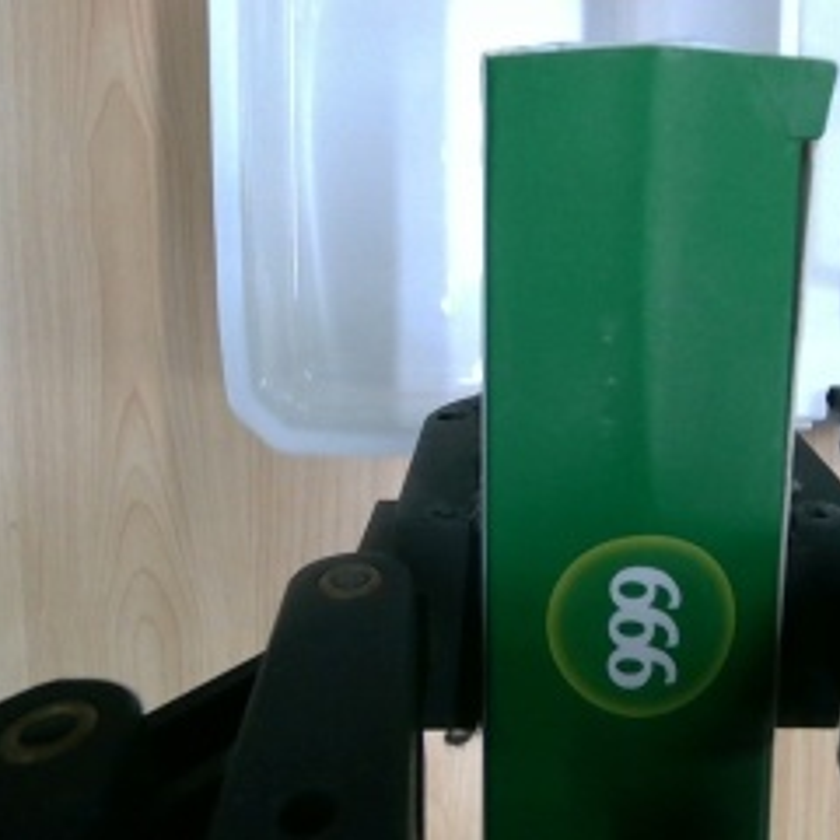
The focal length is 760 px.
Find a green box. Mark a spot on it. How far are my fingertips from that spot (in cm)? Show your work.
Where the fingertips would meet: pixel (597, 463), depth ≈ 11.2 cm
Green box: pixel (645, 134), depth ≈ 6.7 cm
Ahead = object depth - fingertip depth = 6.7 - 11.2 = -4.5 cm
Right of the fingertips ≈ 0.1 cm
Down from the fingertips ≈ -3.2 cm
Total distance = sqrt(ahead^2 + right^2 + down^2) = sqrt((-4.5)^2 + 0.1^2 + (-3.2)^2) = 5.5 cm
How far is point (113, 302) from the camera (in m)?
0.32
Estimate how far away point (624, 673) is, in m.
0.07
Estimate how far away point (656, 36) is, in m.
0.36
